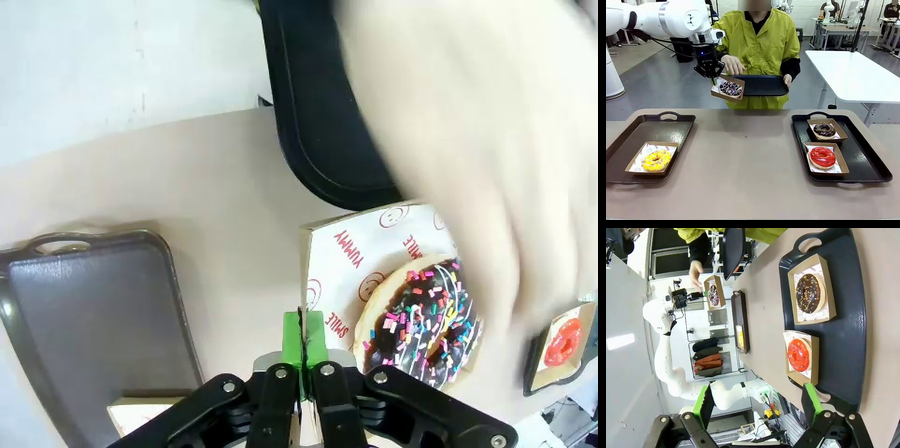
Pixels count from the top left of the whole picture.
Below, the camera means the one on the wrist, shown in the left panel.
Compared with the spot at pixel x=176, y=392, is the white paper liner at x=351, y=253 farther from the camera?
No.
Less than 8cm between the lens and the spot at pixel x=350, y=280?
No.
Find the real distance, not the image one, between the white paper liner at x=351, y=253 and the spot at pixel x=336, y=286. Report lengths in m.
0.017m.
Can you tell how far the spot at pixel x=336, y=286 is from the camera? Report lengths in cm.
14.9cm.
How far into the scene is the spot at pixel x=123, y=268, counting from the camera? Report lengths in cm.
34.6cm.
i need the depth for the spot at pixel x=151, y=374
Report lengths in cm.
37.6cm.
